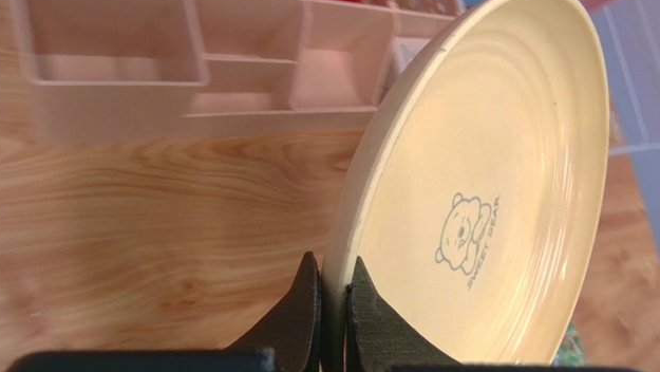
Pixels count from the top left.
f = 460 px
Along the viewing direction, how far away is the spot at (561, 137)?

21.3 centimetres.

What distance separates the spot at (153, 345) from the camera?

28.8 centimetres.

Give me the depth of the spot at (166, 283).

30.2 centimetres.

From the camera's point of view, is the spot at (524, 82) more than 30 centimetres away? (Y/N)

N.

